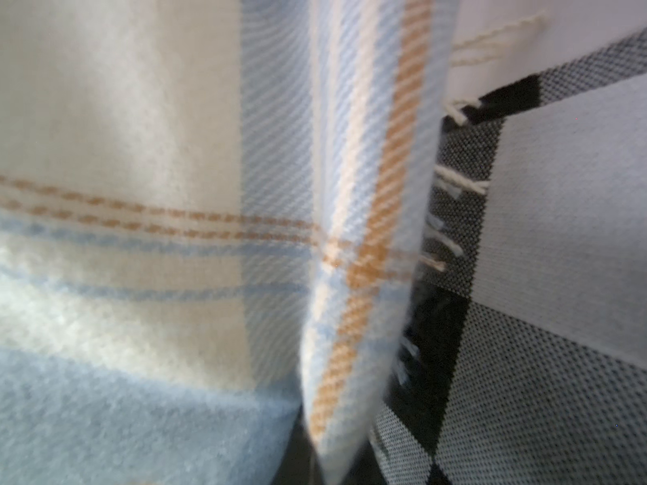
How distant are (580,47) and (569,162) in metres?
0.042

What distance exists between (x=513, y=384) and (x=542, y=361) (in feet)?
0.047

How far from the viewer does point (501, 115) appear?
121 mm

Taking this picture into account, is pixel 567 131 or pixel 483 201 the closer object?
pixel 567 131

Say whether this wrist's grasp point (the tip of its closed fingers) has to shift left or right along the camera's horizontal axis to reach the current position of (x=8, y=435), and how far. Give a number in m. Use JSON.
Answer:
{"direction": "left", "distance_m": 0.069}

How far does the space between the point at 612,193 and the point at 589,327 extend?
0.039 meters

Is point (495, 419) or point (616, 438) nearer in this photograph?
point (616, 438)

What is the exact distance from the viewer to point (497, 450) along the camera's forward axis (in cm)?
10.5

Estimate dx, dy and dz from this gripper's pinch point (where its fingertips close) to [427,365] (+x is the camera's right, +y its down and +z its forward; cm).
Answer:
(5.4, 1.0, 4.8)

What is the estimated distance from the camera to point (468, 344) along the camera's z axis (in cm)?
12.2

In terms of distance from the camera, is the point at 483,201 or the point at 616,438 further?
the point at 483,201

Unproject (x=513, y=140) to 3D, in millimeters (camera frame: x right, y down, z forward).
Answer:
(79, -40, 113)

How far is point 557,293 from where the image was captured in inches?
3.65

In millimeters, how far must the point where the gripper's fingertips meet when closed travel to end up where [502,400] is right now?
69

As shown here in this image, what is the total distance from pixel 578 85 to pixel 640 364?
0.280 feet

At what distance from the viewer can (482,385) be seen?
0.372 ft

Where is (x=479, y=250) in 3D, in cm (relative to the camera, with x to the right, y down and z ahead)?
(7.0, 0.3, 12.2)

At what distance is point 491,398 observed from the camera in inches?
4.30

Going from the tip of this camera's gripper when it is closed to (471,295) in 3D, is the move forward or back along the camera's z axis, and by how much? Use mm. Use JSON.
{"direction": "forward", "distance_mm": 28}

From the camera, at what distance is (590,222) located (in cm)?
8.6

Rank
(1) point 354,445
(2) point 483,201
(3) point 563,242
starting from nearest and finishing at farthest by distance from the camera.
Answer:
(1) point 354,445 < (3) point 563,242 < (2) point 483,201

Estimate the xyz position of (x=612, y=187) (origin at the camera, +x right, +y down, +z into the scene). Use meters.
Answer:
(0.088, -0.015, 0.082)

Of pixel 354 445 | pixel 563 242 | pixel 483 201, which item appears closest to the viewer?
pixel 354 445

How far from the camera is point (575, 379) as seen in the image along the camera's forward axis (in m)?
0.085

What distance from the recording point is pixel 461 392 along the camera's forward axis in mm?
122

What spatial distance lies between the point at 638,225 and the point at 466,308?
0.063m
